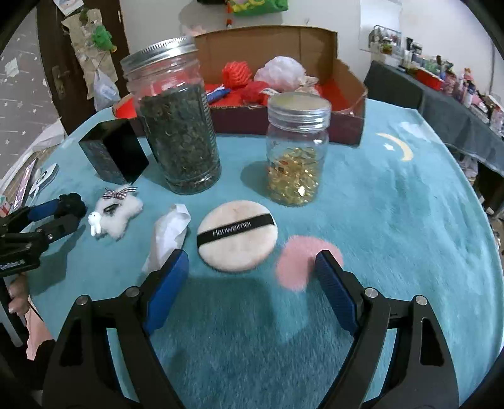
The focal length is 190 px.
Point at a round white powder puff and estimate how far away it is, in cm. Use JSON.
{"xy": [237, 238], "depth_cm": 12.1}
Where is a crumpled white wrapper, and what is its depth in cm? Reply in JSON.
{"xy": [170, 233], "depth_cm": 11.1}
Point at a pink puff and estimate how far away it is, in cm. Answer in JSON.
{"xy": [299, 264], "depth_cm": 11.7}
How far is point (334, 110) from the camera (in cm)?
25.1
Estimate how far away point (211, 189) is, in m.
0.171
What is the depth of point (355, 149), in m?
0.196
